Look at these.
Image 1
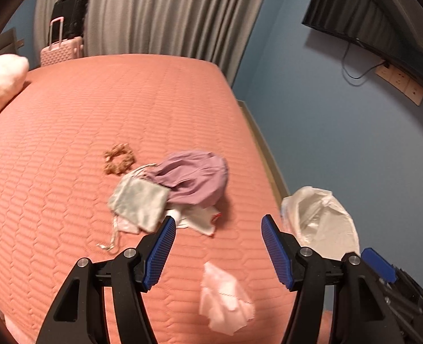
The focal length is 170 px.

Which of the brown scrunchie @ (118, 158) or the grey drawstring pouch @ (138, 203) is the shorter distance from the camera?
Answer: the grey drawstring pouch
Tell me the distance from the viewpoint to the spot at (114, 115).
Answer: 43.3 cm
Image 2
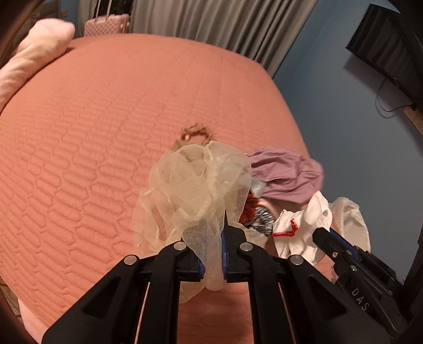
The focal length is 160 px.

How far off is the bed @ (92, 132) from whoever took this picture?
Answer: 24.5 cm
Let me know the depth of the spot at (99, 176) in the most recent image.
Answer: 21.0 cm
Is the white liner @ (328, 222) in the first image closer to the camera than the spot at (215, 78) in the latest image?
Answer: yep
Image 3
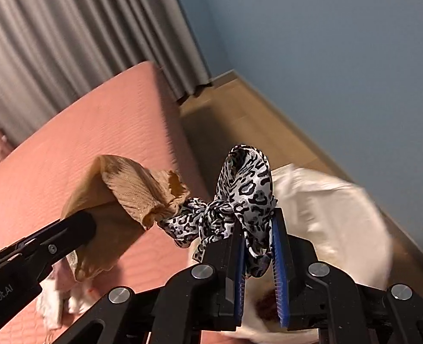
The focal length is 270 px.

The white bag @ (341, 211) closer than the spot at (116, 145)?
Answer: yep
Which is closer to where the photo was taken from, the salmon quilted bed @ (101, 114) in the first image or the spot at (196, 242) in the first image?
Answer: the spot at (196, 242) in the first image
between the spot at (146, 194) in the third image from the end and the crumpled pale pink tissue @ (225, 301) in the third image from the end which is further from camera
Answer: the spot at (146, 194) in the third image from the end
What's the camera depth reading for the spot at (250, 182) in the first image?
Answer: 38.8 cm
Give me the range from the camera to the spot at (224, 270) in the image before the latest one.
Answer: 6.5 cm
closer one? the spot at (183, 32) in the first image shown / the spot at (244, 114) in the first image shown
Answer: the spot at (183, 32) in the first image shown
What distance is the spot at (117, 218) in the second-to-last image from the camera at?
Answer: 19.0 cm
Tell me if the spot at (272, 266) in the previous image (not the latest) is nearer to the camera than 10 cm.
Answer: yep
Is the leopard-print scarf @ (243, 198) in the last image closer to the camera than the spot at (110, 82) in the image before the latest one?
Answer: yep
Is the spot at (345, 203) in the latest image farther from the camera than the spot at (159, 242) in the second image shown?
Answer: yep
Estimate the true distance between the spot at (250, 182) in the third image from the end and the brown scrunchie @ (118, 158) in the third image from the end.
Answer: 29.5 cm
